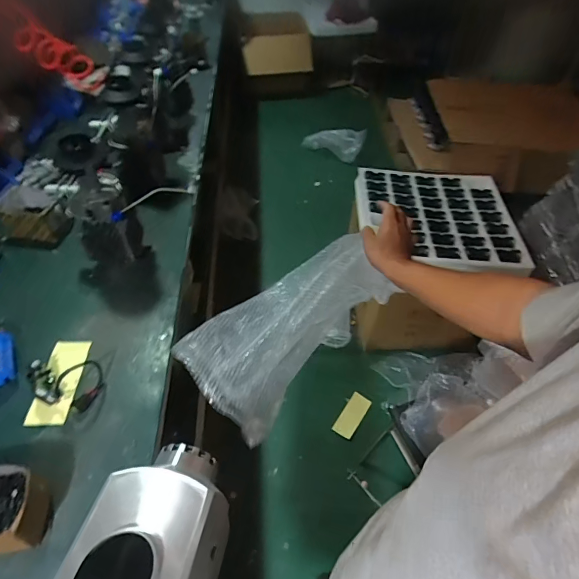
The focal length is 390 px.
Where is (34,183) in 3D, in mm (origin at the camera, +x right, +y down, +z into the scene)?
(-841, -349, 1292)

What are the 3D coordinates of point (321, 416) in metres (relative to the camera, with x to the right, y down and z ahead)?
(0.120, 0.479, 1.472)

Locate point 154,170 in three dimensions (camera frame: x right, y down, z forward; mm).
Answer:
(-411, -360, 1189)

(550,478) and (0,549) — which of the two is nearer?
(550,478)

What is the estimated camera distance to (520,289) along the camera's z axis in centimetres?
45.7

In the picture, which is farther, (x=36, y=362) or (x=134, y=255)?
(x=134, y=255)

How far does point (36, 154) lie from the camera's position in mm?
1348

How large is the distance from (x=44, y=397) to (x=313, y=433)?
3.056ft

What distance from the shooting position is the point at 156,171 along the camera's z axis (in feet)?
3.915

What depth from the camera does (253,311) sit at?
0.750m

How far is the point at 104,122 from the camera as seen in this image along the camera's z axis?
1094mm

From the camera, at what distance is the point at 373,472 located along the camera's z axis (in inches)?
53.83

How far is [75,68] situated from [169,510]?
1.901m

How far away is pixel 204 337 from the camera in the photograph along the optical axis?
68.3cm

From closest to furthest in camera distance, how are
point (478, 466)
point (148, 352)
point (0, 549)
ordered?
point (478, 466)
point (0, 549)
point (148, 352)

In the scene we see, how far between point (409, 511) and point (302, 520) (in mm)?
1182

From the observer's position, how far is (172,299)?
976 millimetres

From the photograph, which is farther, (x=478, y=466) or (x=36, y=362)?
(x=36, y=362)

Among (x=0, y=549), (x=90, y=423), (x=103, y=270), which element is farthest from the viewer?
(x=103, y=270)

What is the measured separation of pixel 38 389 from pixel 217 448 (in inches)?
29.29

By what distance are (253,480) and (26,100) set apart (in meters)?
1.532

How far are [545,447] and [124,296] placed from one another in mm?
949

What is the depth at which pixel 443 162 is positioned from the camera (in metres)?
2.659
